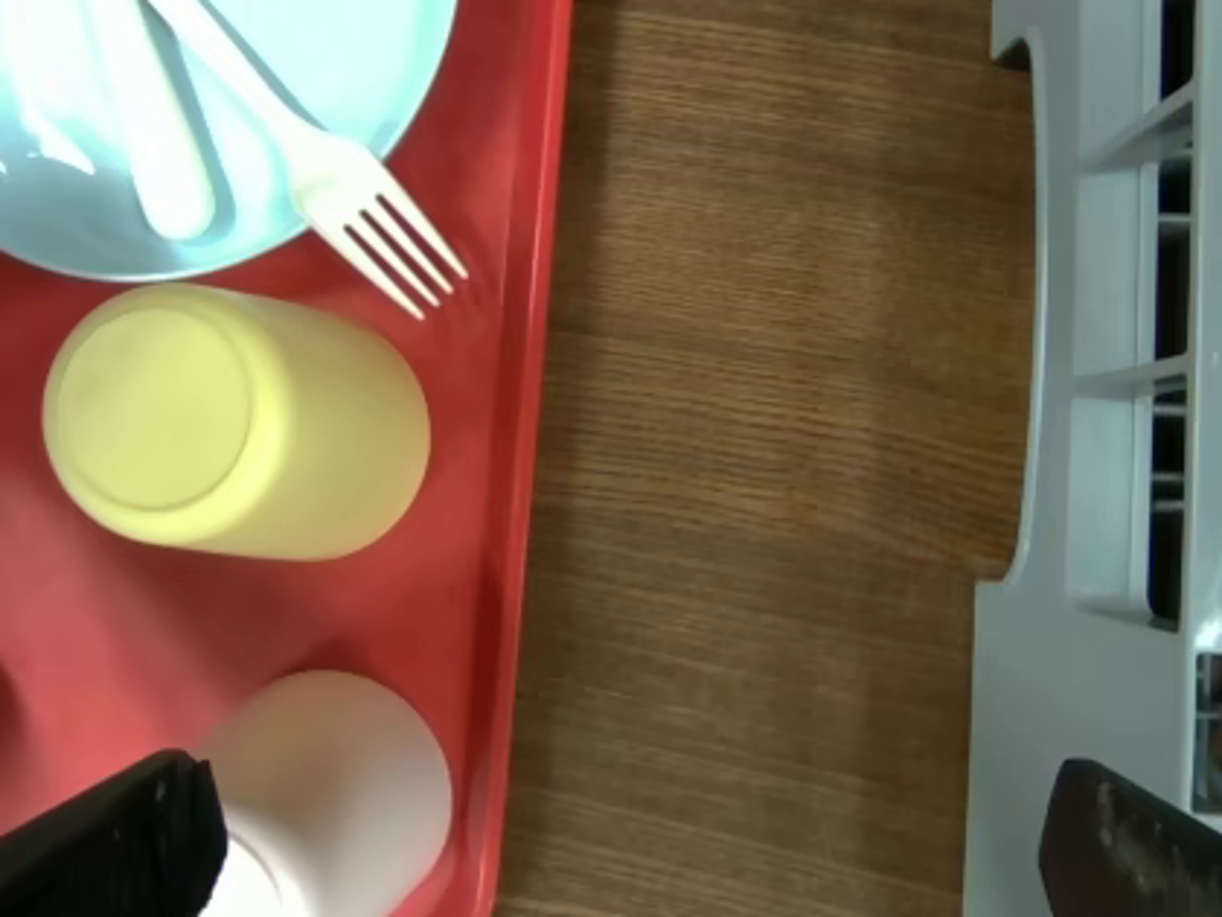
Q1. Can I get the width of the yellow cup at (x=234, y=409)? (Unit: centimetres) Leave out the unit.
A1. 5.7

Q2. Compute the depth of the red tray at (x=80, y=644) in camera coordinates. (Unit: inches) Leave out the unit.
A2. 11.3

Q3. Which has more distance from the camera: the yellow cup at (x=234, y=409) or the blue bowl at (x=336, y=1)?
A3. blue bowl

